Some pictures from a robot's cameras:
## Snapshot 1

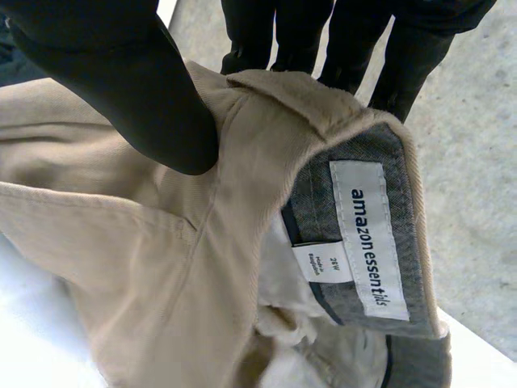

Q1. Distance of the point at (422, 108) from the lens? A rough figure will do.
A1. roughly 596 mm

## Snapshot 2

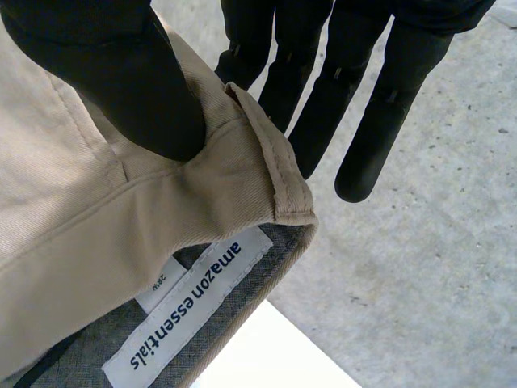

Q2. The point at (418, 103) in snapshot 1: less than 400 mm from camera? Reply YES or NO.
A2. NO

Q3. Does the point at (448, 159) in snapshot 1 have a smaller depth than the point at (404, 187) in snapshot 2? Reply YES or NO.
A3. NO

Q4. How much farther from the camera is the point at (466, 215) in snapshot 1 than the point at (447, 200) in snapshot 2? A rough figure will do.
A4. 91 mm

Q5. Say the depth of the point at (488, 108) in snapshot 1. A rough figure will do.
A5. roughly 542 mm

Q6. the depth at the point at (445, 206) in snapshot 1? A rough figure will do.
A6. roughly 592 mm

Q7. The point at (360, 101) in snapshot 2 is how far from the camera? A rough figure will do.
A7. roughly 516 mm

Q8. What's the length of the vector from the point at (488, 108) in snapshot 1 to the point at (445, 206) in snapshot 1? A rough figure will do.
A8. roughly 182 mm

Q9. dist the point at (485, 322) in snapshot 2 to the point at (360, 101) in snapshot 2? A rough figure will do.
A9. roughly 393 mm

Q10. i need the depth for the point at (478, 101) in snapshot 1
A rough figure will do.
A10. roughly 547 mm

